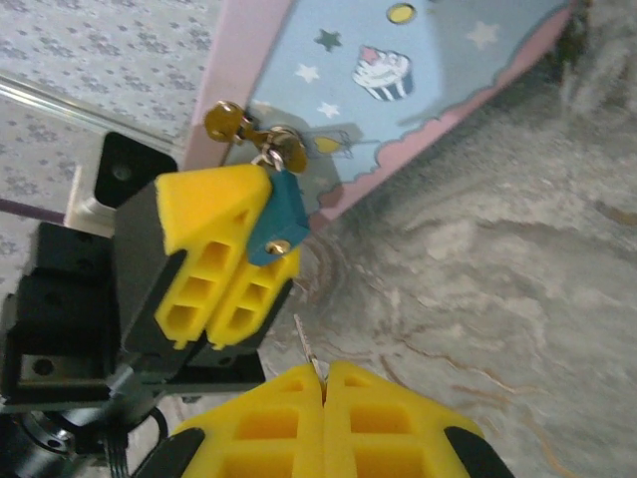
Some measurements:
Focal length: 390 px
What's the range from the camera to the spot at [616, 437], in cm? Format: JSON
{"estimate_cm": 10.2}
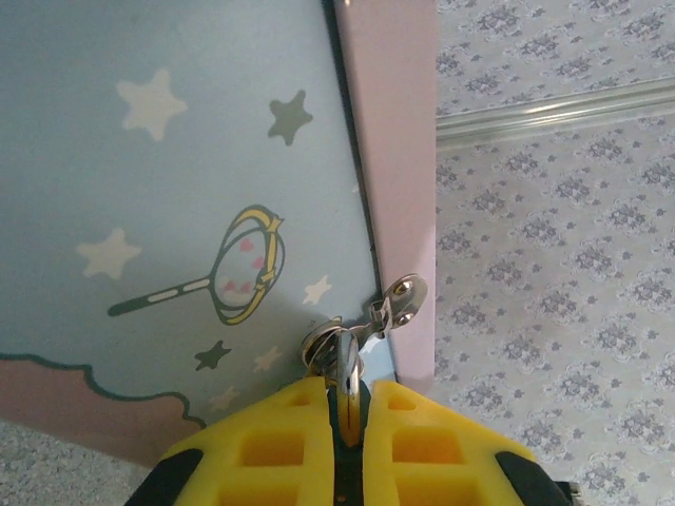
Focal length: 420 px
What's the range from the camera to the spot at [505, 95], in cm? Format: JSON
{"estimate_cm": 65.2}
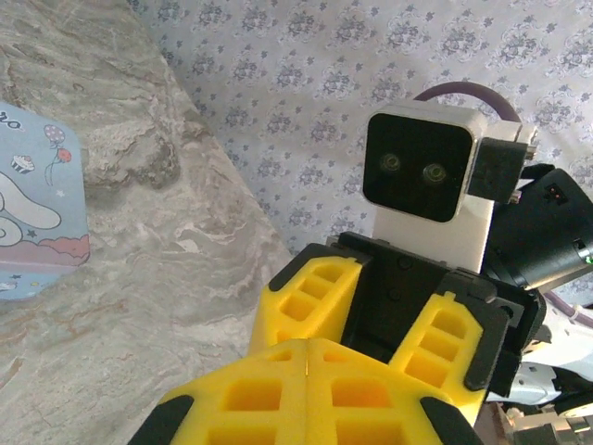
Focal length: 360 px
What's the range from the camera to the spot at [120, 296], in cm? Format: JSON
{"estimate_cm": 35.9}
